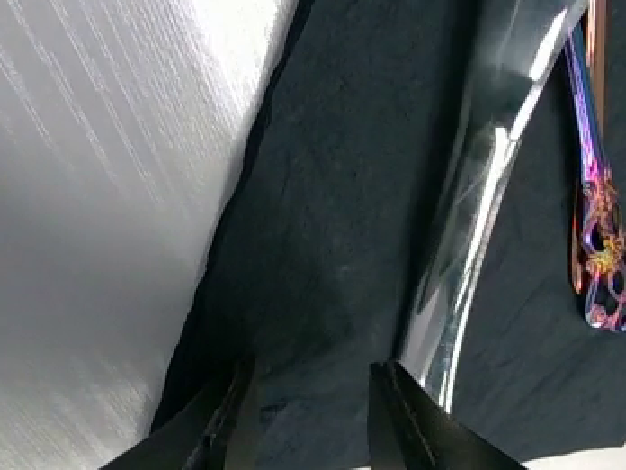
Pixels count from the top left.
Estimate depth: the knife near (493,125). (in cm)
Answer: 13.8 cm.
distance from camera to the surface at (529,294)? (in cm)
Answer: Roughly 18.7 cm.
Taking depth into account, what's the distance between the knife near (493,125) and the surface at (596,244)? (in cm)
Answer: My estimate is 6.9 cm.
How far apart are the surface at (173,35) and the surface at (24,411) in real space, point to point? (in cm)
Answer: The distance is about 7.2 cm.
